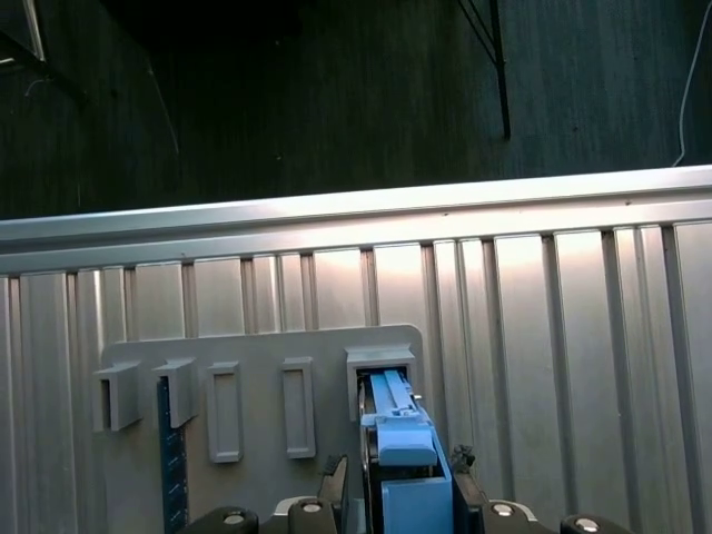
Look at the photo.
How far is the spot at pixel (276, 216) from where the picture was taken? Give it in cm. 29.0 cm
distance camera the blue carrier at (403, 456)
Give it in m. 0.123 m
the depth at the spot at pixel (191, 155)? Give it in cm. 112.9 cm
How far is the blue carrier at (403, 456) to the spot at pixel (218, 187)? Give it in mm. 1095 mm
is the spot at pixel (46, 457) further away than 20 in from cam no
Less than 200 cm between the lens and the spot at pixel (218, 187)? yes
